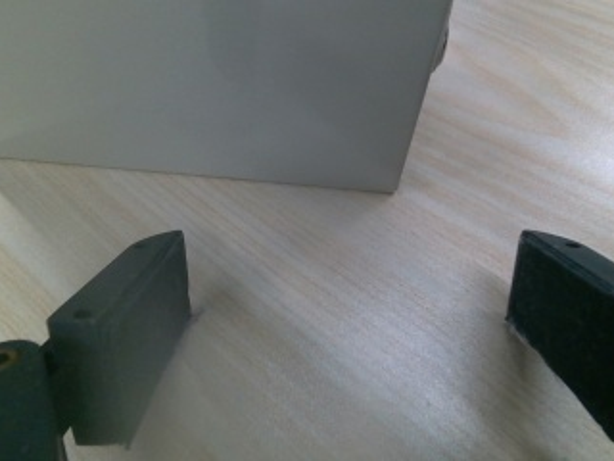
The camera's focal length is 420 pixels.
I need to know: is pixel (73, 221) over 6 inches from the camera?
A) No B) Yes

A

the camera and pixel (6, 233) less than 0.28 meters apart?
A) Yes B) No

A

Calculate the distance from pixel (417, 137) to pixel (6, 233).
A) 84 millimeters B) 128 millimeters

B

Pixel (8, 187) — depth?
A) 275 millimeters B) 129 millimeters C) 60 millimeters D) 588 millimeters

B

